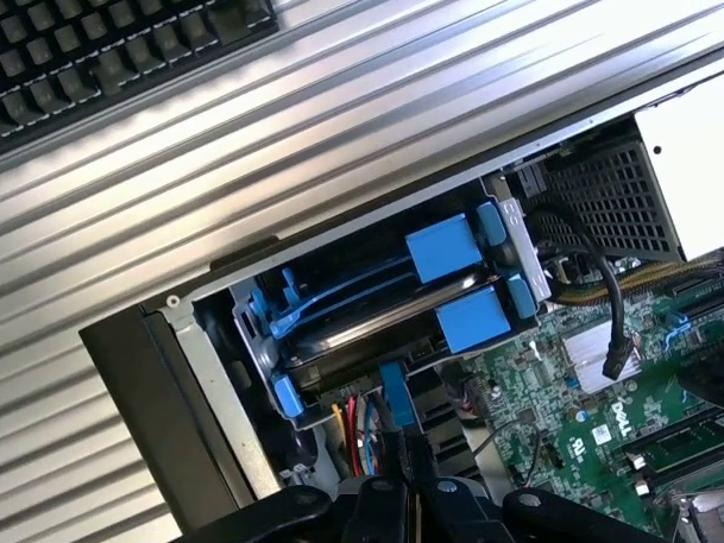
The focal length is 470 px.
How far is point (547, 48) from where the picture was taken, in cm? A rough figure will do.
Approx. 34 centimeters.
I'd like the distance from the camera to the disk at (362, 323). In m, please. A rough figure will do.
Approx. 0.20 meters.
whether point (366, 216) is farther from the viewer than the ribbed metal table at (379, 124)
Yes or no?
No.
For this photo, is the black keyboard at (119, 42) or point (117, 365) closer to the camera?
Point (117, 365).
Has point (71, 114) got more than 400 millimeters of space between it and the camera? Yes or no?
No.
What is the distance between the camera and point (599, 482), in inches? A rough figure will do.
Approx. 14 inches.
